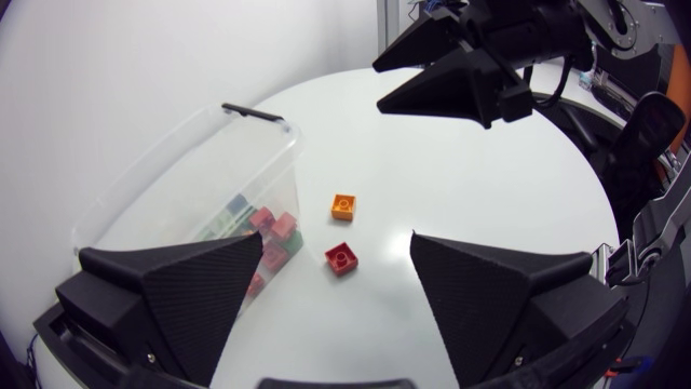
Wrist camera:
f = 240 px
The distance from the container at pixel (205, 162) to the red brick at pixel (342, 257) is 0.23 m.
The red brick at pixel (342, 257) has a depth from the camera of 0.31 m.
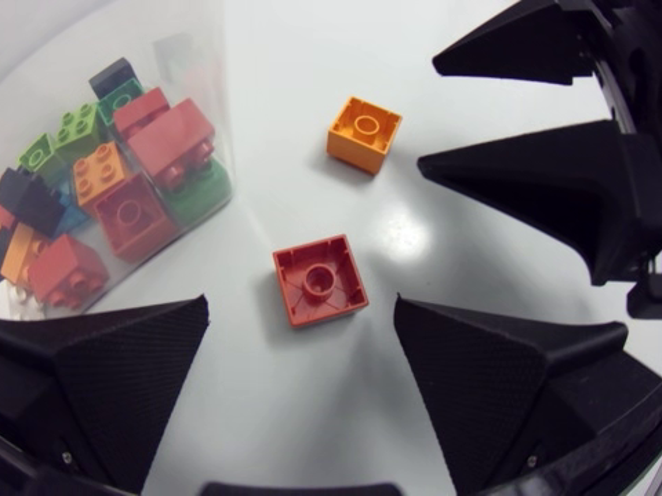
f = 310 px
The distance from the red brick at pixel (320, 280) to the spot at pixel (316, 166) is 0.07 m.
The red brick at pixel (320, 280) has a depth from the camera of 0.13 m.
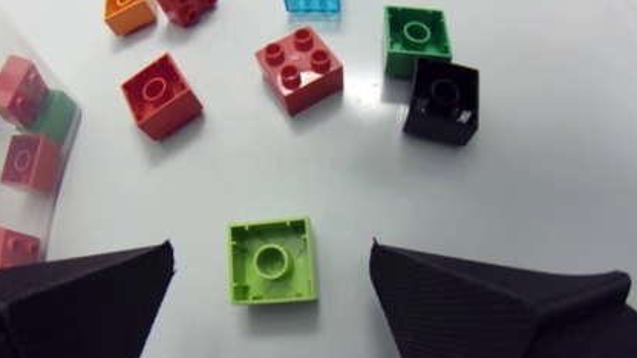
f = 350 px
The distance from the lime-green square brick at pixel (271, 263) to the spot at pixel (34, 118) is 0.15 m.
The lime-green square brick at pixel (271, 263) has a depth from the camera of 0.13 m.
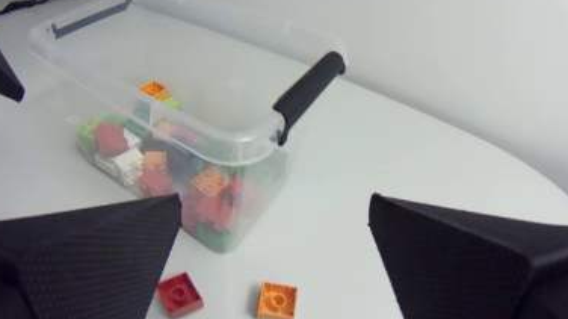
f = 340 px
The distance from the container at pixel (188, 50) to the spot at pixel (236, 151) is 0.26 m.
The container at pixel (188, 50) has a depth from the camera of 0.40 m.
